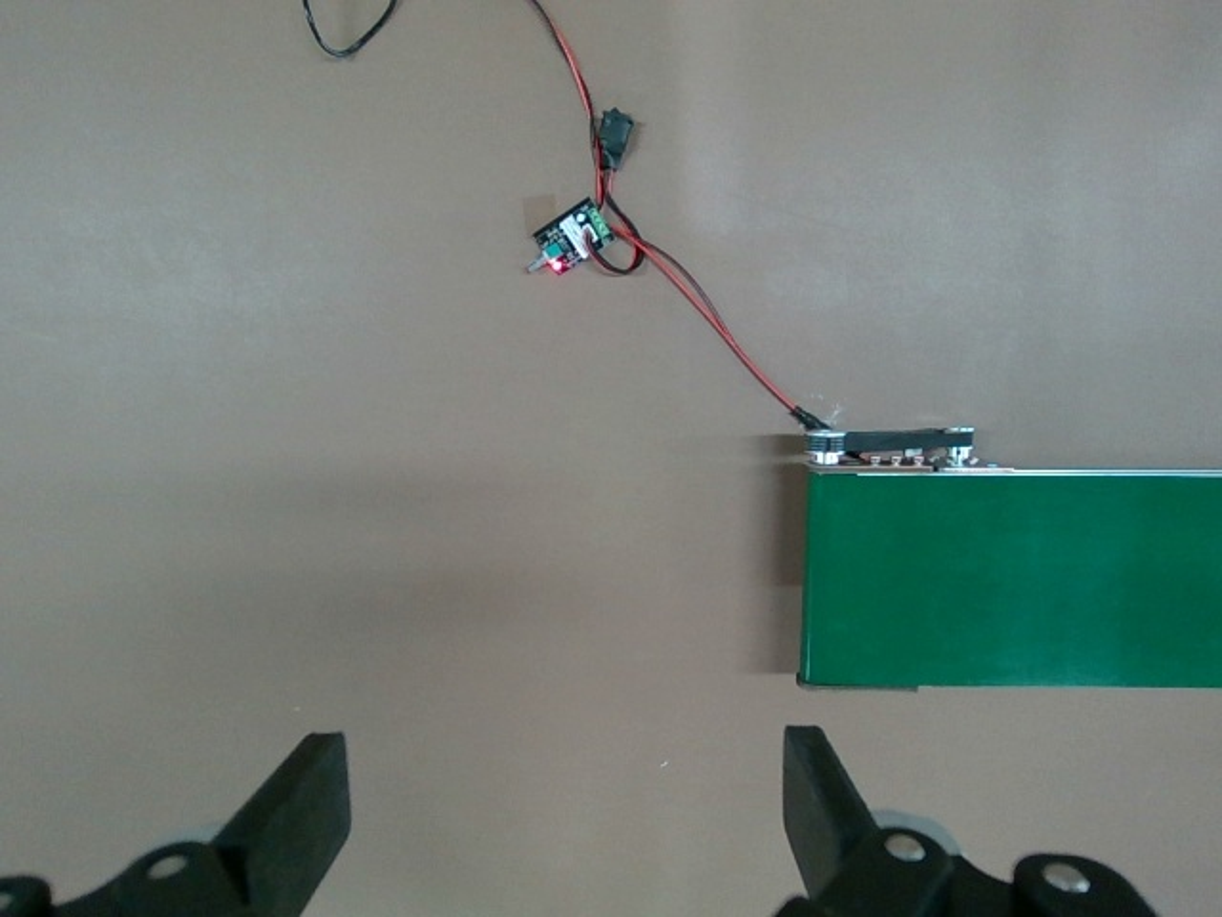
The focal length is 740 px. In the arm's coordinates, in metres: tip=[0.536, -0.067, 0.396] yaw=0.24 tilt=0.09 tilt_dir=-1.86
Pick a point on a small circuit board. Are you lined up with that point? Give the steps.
Small circuit board: pixel (579, 230)
Going straight down, the gripper lands at: (627, 460)
Offset right in the image ≈ -0.032 m
Offset up in the image ≈ 0.168 m
Image right, in the arm's axes = (cos(yaw), sin(yaw)) = (cos(0.24), sin(0.24)) = (0.971, 0.238)
Image up, in the arm's axes = (-sin(yaw), cos(yaw)) = (-0.238, 0.971)
Move = offset right × image right + offset up × image up = -0.032 × (0.971, 0.238) + 0.168 × (-0.238, 0.971) = (-0.071, 0.156) m
Goal = tip + move = (0.536, -0.067) + (-0.071, 0.156) = (0.465, 0.089) m
Distance to move = √((-0.071)² + 0.156²) = 0.171 m
Lined up (within 0.02 m)? 0.171 ≥ 0.02, so no
